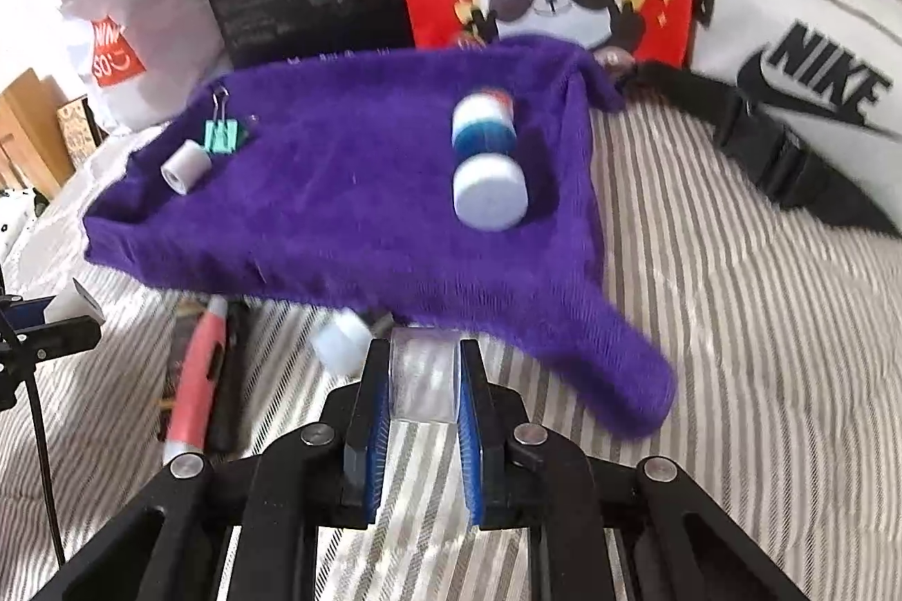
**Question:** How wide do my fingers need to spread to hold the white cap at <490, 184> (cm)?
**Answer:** 3.4

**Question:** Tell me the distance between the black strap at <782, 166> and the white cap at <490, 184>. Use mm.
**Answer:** 181

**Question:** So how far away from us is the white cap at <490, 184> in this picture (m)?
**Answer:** 0.192

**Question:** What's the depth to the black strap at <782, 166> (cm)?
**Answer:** 18.0

